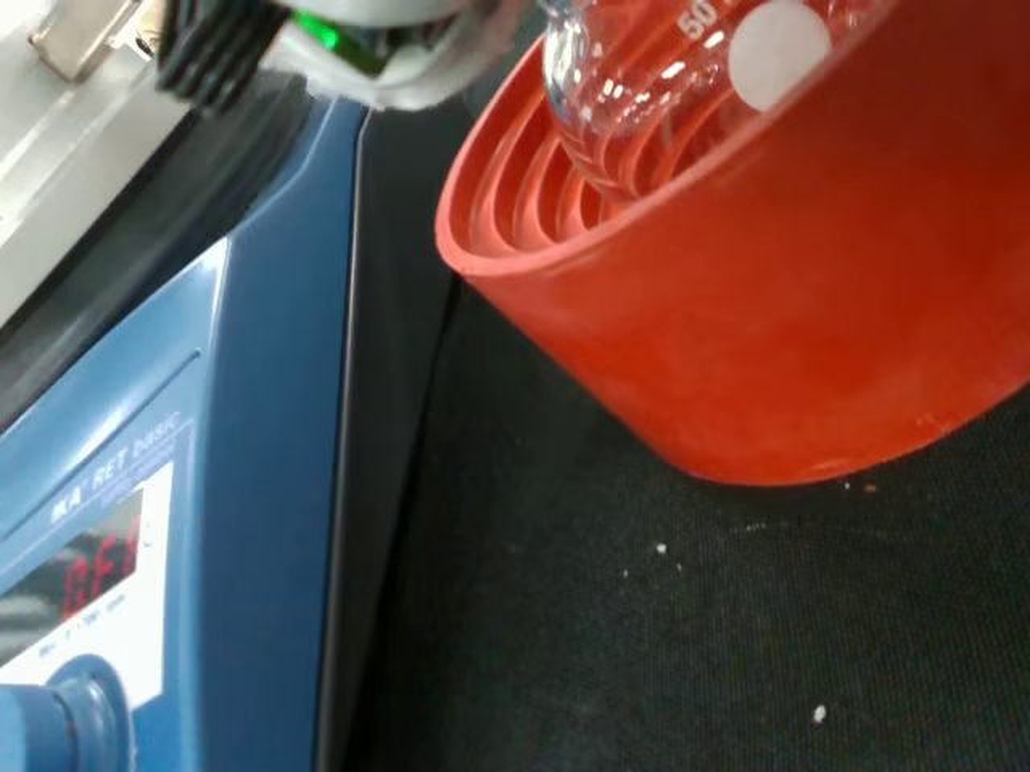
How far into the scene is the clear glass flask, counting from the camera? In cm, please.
Around 13.0cm
